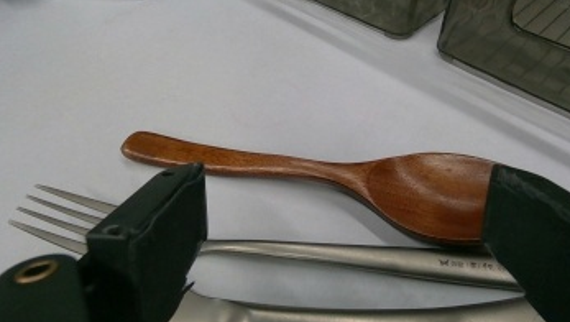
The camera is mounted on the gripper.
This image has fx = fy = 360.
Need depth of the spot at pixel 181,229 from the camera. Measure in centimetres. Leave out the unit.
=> 7.8
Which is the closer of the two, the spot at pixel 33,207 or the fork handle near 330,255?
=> fork handle near 330,255
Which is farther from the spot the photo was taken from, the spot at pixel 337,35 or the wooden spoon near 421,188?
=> spot at pixel 337,35
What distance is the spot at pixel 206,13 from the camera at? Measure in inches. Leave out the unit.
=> 10.4
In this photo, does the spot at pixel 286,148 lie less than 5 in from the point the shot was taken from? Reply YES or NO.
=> NO.
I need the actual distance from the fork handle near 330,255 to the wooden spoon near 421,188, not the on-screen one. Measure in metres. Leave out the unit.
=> 0.044
